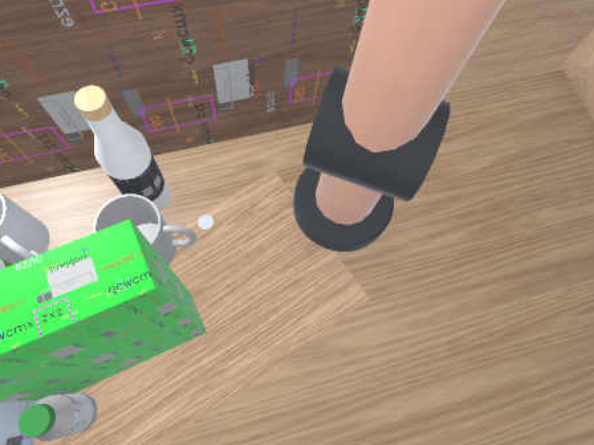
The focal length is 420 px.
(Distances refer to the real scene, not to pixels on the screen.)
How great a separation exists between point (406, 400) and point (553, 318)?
0.798ft

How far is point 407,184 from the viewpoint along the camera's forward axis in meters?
0.420

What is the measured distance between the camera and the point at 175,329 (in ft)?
1.459

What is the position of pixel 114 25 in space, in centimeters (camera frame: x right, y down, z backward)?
(-31.2, -33.6, -71.5)

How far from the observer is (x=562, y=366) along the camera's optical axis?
579mm

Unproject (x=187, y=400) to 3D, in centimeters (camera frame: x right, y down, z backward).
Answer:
(-13.9, 22.6, -52.6)

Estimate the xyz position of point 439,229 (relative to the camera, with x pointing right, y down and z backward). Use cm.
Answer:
(21.1, 1.1, -63.7)

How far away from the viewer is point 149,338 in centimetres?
42.7

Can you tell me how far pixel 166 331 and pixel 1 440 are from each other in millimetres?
210

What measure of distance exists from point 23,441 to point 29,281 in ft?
1.013

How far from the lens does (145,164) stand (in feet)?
1.649

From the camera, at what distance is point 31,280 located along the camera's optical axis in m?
0.287

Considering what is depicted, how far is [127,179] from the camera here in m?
0.503

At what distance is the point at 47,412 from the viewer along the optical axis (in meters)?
0.412

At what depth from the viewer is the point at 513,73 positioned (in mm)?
1732

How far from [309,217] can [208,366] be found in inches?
9.41
